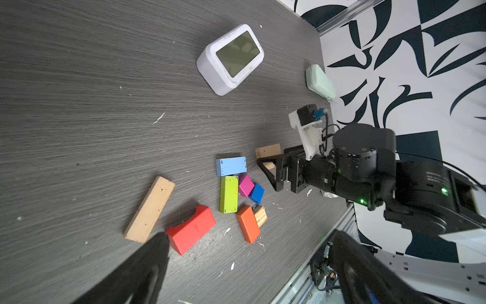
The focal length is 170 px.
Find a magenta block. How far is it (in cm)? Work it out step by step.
Pixel: (245, 183)
Edges: (246, 174), (246, 196)
Span in the image = 196 - 174 = 22 px
Physical span ≈ 4.0 cm
Distance from the camera = focal length × physical span / span in the image = 170 × 4.0 / 22 = 30.9 cm
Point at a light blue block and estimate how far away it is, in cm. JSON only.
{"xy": [228, 166], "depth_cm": 30.7}
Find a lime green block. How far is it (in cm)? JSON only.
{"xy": [228, 203], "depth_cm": 29.8}
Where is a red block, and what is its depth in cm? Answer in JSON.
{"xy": [186, 233], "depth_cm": 23.0}
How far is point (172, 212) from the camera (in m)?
0.248
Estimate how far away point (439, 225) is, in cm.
18.5
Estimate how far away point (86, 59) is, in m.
0.201
